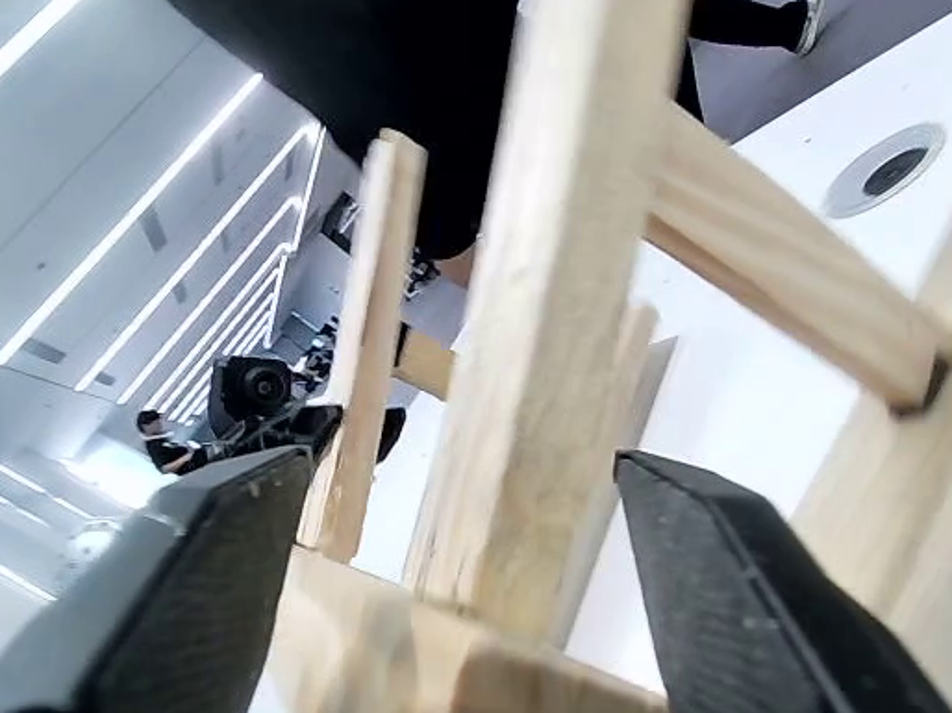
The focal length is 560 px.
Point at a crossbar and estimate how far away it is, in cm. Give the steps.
Location: (786, 247)
Edge pixels: (758, 315), (825, 225)
Size in the image = sqrt((825 - 758)^2 + (315 - 225)^2) = 112 px
Physical size ≈ 3.1 cm
Depth = focal length * physical size / size in the image = 560 * 3.1 / 112 = 15.5 cm
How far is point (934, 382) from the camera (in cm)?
17.6
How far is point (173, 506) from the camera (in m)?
0.069
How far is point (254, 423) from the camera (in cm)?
30.1
